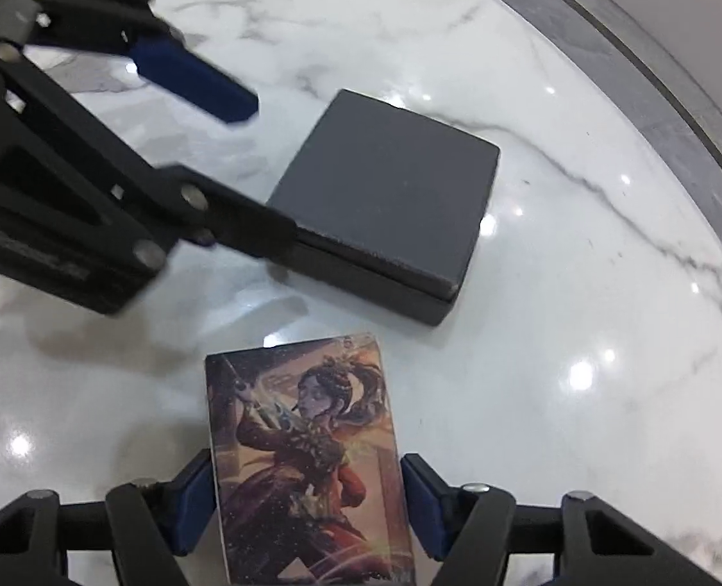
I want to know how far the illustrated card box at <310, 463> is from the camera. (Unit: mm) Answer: 102 mm.
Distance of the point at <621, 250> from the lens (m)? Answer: 0.178 m.
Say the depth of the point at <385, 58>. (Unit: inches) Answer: 8.2 in.
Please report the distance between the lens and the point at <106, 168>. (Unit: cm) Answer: 8.8 cm.
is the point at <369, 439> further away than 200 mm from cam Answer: No.
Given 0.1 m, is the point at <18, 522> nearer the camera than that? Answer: Yes.
